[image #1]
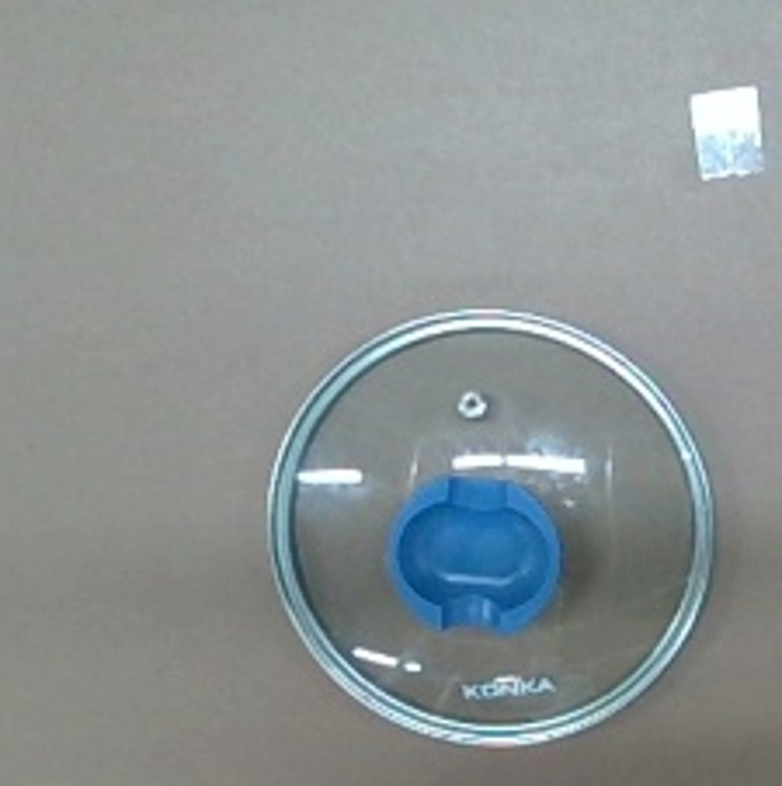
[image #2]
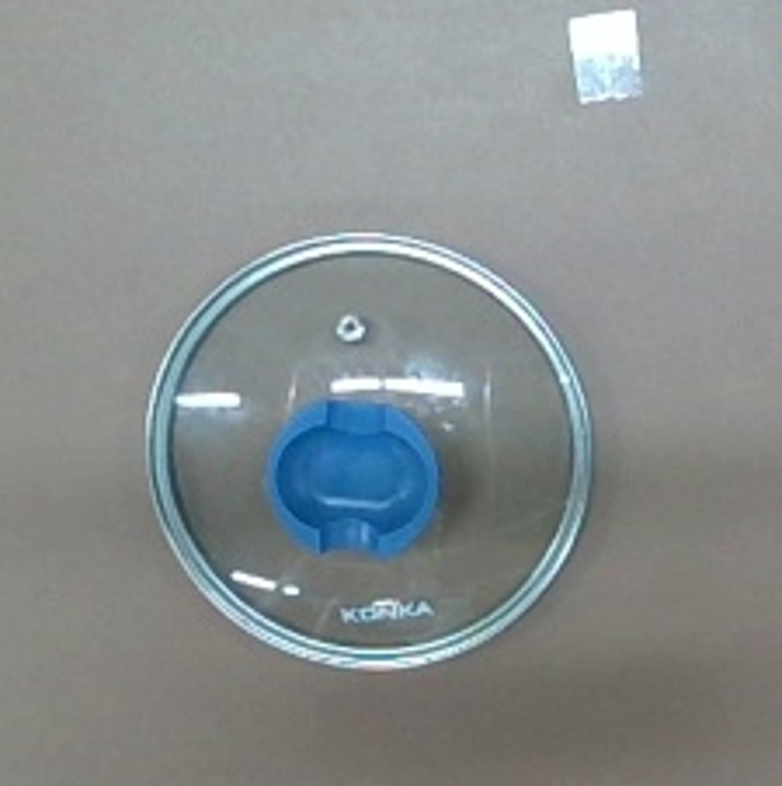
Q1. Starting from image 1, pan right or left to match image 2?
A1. Right

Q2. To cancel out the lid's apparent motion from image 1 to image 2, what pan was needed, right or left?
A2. Left

